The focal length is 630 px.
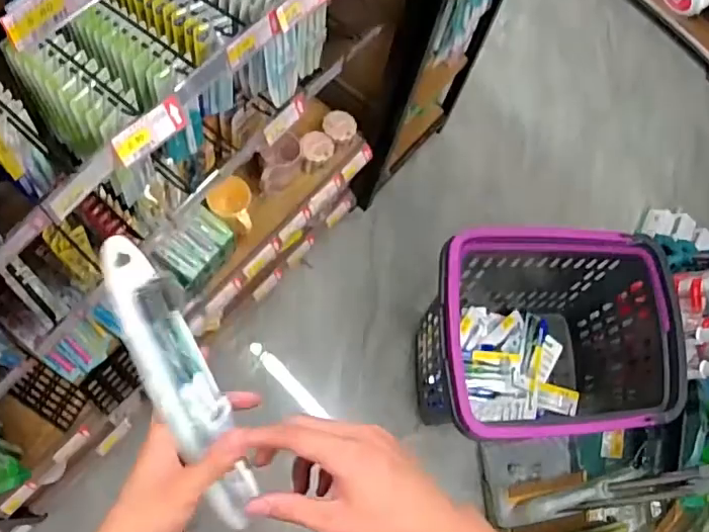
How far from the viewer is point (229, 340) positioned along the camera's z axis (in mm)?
1562

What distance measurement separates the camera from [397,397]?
167.4 cm

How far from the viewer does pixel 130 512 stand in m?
0.371

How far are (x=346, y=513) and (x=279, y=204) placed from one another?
102.8cm

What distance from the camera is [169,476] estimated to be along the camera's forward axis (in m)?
0.383

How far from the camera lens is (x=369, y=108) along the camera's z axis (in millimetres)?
1377

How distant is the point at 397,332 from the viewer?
68.77 inches

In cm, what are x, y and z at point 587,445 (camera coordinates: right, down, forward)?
(72.2, 51.6, 172.8)

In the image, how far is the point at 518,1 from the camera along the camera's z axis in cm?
235.5

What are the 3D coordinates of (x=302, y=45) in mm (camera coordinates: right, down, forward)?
(-71, -346, 942)

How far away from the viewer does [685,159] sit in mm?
2305

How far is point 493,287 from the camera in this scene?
1.681 metres

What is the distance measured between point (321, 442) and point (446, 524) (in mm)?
108

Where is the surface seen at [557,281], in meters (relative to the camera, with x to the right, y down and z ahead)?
(0.557, 0.041, 1.632)
